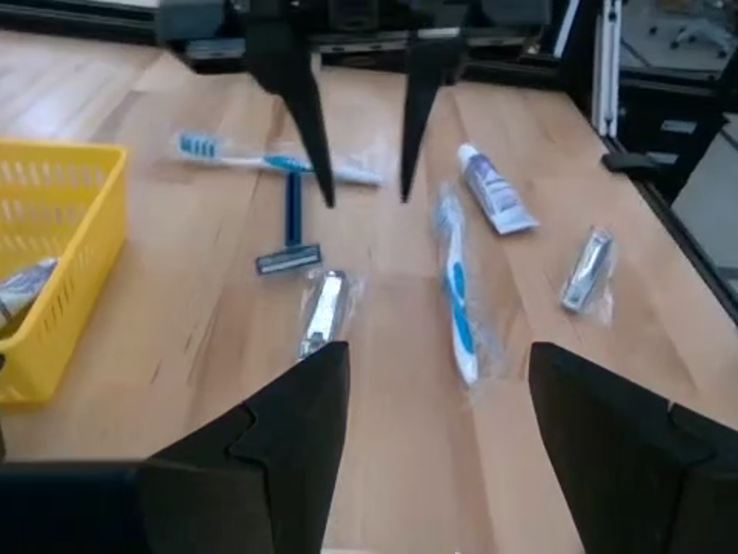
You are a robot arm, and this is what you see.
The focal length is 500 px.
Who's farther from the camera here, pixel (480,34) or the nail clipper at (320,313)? the nail clipper at (320,313)
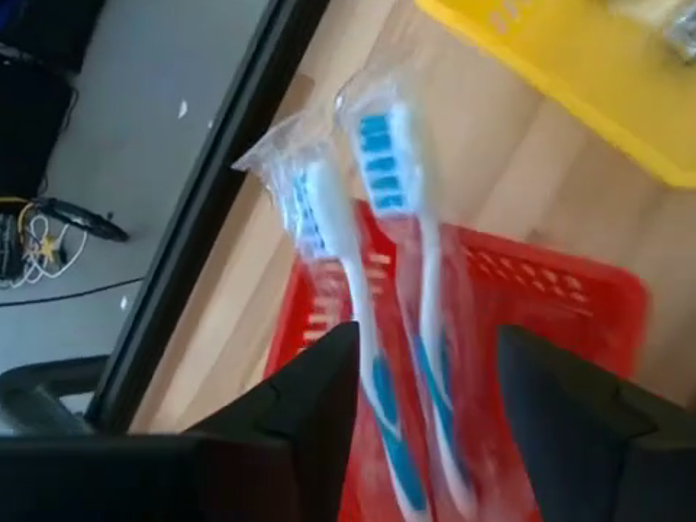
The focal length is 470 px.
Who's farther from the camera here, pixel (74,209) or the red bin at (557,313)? pixel (74,209)
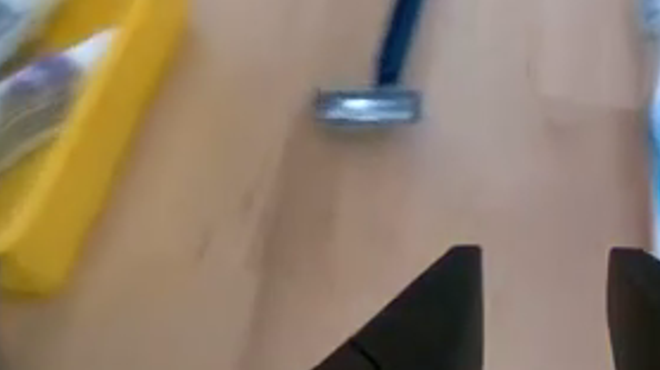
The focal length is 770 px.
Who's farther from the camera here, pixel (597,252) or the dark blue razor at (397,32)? the dark blue razor at (397,32)
